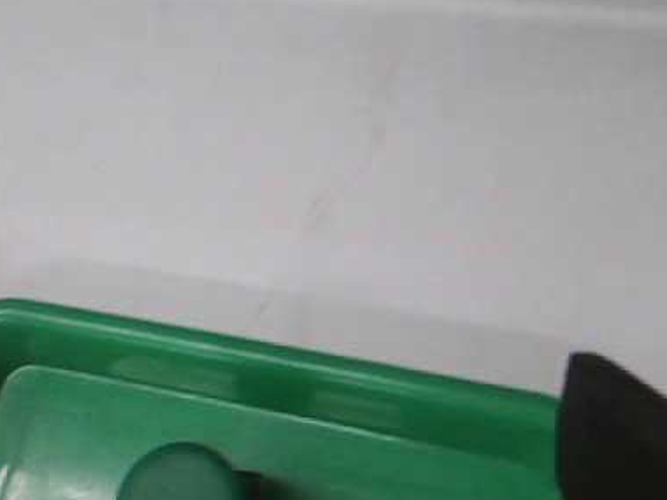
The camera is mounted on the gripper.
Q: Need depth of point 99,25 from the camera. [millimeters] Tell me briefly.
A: The distance between the lens and point 99,25 is 398 mm.
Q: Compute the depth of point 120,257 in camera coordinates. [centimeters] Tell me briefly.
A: Along the camera's viewing axis, point 120,257 is 35.6 cm out.
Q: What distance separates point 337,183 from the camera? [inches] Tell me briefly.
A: The depth of point 337,183 is 14.2 in.
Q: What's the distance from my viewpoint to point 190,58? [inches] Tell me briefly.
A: The estimated depth of point 190,58 from the camera is 15.3 in.
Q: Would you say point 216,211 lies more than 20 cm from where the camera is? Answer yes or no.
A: Yes
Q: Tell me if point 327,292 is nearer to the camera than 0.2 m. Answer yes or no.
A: No
